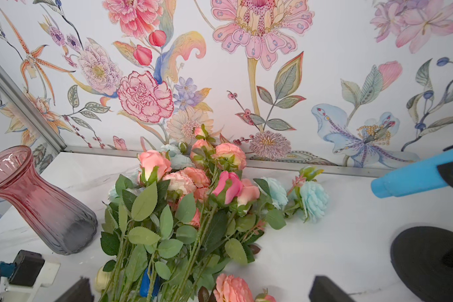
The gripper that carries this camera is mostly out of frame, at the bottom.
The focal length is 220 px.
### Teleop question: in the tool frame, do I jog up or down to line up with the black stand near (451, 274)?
Down

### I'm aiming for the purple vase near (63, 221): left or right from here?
Left

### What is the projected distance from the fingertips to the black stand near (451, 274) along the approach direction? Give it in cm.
15 centimeters

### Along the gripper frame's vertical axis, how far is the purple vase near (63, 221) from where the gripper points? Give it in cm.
Down by 19 centimeters

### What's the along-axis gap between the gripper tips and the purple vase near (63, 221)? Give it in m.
0.28 meters

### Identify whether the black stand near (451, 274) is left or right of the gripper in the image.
Right

